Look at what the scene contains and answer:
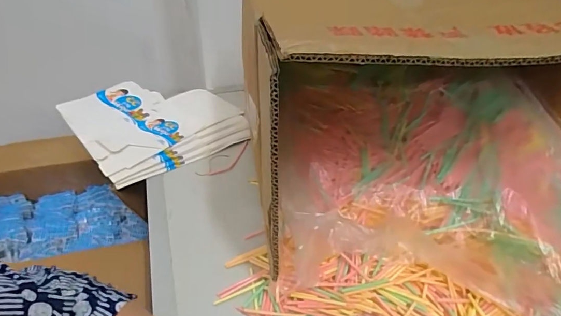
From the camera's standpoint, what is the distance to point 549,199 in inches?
17.29

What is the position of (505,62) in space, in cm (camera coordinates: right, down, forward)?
(18.2, -7.7, 30.9)

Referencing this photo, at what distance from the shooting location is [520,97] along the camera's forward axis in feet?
1.740

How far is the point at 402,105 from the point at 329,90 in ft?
0.343

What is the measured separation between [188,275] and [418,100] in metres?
0.389

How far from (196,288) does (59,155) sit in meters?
0.551

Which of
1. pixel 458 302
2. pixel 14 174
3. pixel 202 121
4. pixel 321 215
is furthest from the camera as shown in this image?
pixel 14 174

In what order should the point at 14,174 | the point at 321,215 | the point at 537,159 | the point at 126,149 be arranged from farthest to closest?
the point at 14,174 > the point at 126,149 > the point at 537,159 > the point at 321,215

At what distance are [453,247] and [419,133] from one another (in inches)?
6.26

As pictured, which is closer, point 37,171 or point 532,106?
point 532,106

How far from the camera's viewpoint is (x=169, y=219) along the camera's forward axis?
55.0 cm

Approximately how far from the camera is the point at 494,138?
497 millimetres

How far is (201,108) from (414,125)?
40.3 centimetres

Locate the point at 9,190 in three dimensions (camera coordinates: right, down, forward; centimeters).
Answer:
(-56.7, 6.8, 80.7)

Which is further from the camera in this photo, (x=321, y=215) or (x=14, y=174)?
(x=14, y=174)

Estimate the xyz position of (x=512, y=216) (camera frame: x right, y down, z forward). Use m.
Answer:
(0.256, 0.064, 0.422)

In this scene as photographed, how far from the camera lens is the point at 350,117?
536mm

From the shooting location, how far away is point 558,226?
425mm

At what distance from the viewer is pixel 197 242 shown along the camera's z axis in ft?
1.677

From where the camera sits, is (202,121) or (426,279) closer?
(426,279)

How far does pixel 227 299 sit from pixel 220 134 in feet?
1.060

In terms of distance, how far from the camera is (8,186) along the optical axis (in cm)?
79.9

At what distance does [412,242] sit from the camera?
449 millimetres
